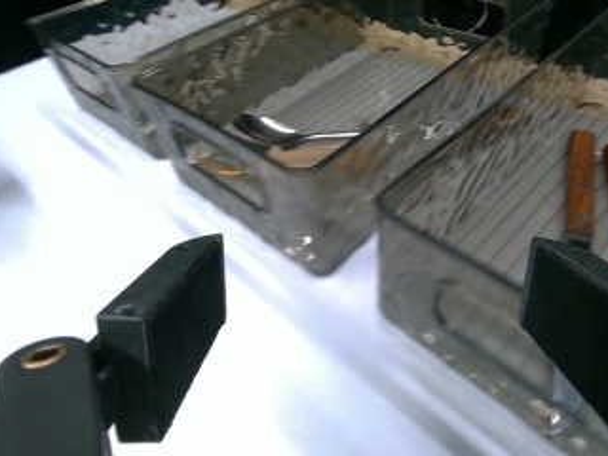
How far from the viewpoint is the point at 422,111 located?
0.707 feet

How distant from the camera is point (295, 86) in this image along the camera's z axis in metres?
0.359

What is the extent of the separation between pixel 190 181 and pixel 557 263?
9.67 inches

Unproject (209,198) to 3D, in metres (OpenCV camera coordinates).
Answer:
(-0.062, -0.020, 0.281)

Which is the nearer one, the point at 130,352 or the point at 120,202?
the point at 130,352

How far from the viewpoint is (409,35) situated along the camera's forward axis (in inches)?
15.11

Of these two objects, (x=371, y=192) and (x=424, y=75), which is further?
(x=424, y=75)

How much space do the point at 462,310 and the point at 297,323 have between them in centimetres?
9.0

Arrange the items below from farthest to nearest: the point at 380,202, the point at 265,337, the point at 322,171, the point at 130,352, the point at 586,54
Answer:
the point at 586,54
the point at 265,337
the point at 322,171
the point at 380,202
the point at 130,352

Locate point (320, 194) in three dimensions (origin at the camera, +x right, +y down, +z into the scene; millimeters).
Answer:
(8, -15, 186)

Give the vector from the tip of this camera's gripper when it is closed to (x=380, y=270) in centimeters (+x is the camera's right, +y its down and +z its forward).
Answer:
(1.7, 1.2, 6.8)

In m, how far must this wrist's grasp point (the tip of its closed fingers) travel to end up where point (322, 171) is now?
0.074

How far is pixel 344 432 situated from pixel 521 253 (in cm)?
13.3

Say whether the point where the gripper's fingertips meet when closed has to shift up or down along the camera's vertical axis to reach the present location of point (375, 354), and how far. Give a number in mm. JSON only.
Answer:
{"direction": "down", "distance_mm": 54}

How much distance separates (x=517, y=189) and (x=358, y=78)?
0.187 metres

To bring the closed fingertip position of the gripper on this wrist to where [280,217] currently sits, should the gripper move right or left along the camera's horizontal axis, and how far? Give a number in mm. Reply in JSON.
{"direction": "left", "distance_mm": 28}

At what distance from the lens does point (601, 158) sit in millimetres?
260

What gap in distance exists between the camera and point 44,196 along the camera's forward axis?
31.8 cm

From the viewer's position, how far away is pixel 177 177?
309mm

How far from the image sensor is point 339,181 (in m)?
0.191

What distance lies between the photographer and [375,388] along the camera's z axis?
0.604 feet

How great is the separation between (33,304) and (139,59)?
0.164 meters

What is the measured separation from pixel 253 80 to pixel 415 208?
212mm

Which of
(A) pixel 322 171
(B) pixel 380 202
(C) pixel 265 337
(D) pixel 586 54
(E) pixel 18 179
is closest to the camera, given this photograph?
(B) pixel 380 202

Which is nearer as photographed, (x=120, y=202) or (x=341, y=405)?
(x=341, y=405)

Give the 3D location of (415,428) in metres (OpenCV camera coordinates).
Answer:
(0.047, 0.084, 0.170)

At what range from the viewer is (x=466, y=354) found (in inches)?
6.49
